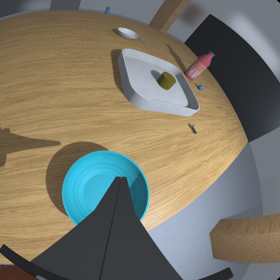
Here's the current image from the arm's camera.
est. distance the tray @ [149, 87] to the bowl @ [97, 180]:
284 mm
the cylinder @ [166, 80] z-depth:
345 mm
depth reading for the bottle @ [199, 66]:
454 mm
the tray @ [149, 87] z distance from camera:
340 mm
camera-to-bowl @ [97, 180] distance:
184 mm
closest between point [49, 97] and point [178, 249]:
point [49, 97]
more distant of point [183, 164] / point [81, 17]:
point [81, 17]
